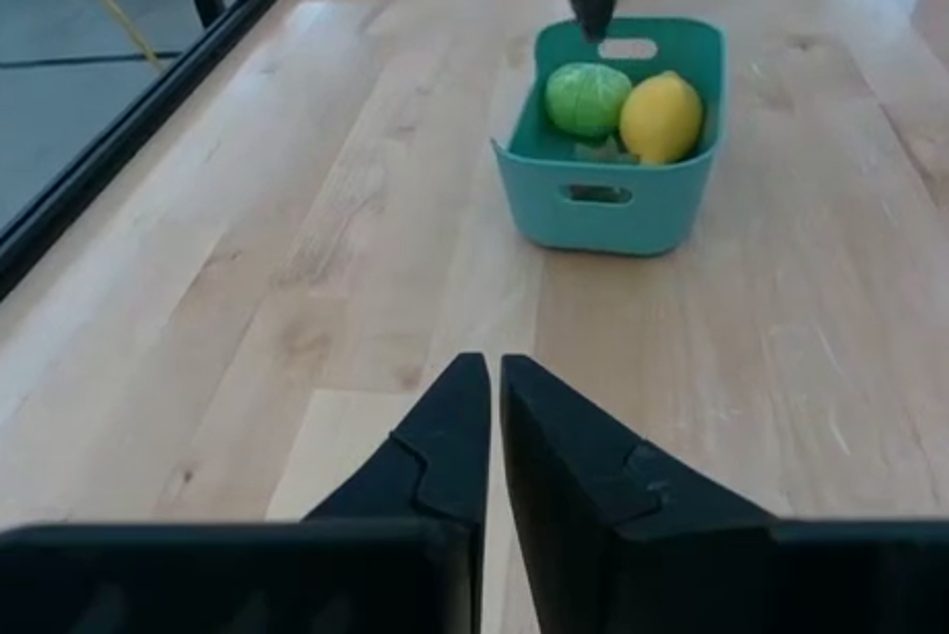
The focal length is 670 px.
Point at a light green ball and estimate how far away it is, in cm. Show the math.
Location: (584, 98)
Edges: (546, 86), (620, 111)
Apparent size = √((620 - 546)² + (111 - 86)²) = 78 px
Real size ≈ 4.6 cm
Distance = focal length · real size / apparent size = 670 · 4.6 / 78 = 39.5 cm
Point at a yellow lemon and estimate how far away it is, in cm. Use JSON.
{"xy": [661, 114], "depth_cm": 35.6}
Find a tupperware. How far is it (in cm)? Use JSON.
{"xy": [609, 205], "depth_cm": 30.5}
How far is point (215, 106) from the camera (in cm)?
52.8
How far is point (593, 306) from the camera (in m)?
0.311
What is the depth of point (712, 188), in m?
0.361
